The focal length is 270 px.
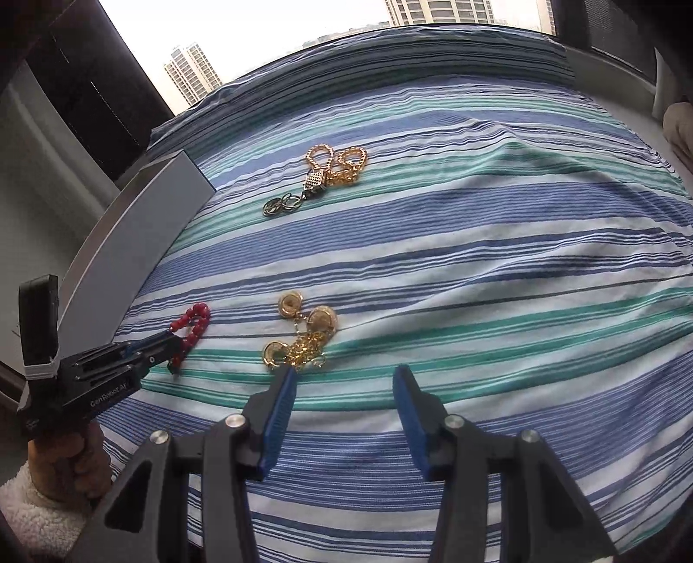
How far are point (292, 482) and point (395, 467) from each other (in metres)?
0.07

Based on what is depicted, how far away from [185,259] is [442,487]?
15.08 inches

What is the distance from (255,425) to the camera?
7.7 centimetres

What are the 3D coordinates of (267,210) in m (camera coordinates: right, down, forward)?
(-0.092, -0.107, 0.300)

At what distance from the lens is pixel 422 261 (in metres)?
0.20

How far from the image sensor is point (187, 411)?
19.9 centimetres

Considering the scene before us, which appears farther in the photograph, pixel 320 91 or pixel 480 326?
pixel 320 91

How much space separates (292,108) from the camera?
50.4 cm

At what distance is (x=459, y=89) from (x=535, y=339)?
48.1 cm

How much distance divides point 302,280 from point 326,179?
134 mm

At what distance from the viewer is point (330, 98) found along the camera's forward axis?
480 millimetres

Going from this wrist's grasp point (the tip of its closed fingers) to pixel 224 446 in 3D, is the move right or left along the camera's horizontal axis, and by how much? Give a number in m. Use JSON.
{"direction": "left", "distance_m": 0.036}

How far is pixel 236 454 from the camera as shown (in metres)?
0.06

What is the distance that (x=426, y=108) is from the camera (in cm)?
33.1

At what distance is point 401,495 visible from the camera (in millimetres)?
124

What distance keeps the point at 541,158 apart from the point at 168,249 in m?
0.53

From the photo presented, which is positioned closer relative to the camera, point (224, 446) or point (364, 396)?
point (224, 446)

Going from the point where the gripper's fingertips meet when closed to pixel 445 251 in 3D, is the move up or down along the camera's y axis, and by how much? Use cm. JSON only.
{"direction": "up", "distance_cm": 7.4}

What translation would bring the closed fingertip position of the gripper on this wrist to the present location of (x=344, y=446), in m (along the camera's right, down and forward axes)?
(0.000, 0.058, 0.022)

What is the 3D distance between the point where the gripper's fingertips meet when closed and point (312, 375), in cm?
6.1

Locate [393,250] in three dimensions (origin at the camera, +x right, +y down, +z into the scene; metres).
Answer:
(0.042, -0.040, 0.215)

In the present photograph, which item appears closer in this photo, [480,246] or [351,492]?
[351,492]

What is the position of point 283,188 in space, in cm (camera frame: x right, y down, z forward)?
(-7.9, -14.4, 32.2)

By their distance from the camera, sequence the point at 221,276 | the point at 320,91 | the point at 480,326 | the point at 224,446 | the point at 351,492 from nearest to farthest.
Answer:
the point at 224,446 < the point at 351,492 < the point at 480,326 < the point at 221,276 < the point at 320,91

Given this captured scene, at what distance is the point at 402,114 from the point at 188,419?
488 mm

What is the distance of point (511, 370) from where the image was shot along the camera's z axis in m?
0.14

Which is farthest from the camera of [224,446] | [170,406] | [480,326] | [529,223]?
[170,406]
